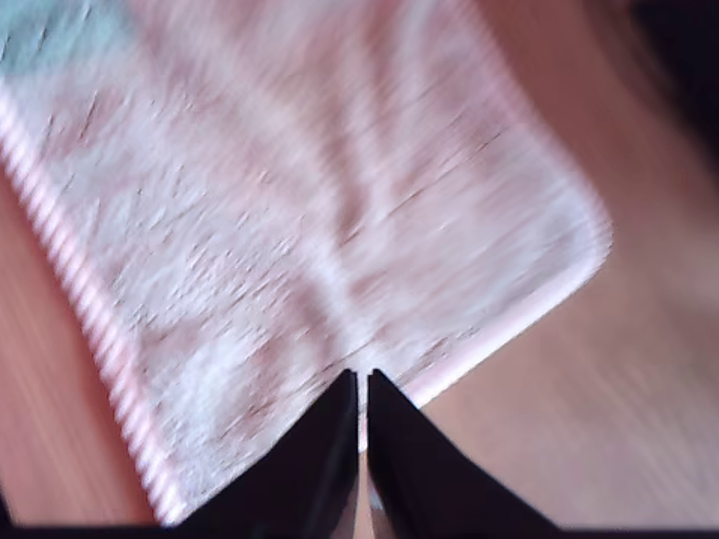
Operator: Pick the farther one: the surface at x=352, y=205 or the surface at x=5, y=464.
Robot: The surface at x=352, y=205.
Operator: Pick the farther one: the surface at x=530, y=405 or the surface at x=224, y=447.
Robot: The surface at x=530, y=405.
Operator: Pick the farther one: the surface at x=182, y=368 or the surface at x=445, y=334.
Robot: The surface at x=445, y=334.
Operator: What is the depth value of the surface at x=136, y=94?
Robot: Roughly 0.286 m.
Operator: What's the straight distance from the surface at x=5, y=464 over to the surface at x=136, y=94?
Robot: Roughly 0.152 m.
